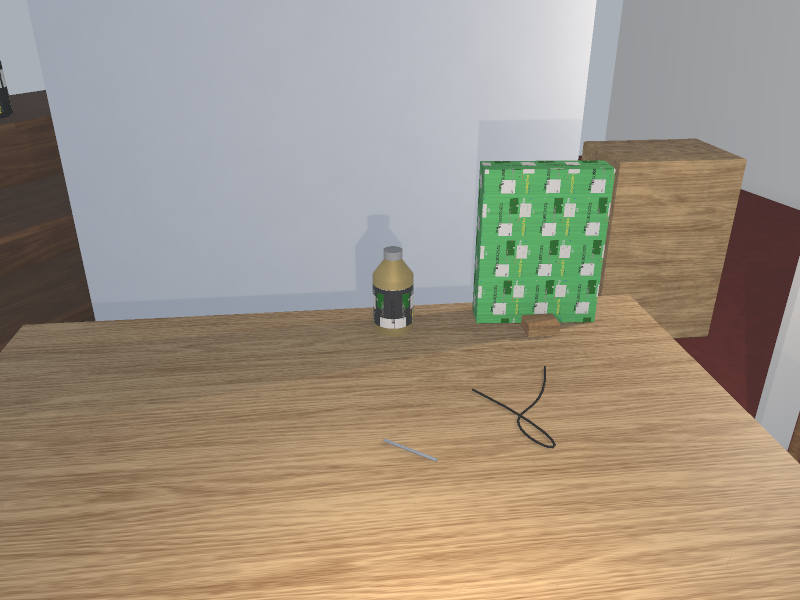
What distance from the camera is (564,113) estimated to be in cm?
141.8

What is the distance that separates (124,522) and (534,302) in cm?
68.5

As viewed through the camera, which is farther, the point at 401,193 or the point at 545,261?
the point at 401,193

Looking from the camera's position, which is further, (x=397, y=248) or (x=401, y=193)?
(x=401, y=193)

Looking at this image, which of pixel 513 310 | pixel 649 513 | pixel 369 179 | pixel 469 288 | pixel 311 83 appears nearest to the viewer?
pixel 649 513

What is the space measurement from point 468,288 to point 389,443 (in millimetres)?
786

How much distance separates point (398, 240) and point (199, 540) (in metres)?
0.916

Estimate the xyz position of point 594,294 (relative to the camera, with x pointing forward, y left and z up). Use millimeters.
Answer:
(1101, -318, 9)

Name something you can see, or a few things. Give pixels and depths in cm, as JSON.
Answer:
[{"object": "box", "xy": [540, 239], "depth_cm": 105.7}]

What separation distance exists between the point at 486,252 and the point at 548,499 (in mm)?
439

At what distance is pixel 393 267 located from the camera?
1.040 meters

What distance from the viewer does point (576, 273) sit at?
1.084 meters

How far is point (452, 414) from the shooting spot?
0.884m

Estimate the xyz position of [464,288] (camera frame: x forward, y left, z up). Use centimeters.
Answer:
(156.6, -15.0, 2.7)

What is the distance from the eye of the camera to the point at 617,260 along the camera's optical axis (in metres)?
2.564

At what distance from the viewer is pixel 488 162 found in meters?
1.046

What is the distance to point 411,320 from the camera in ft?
3.559

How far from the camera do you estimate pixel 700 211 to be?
2517 mm
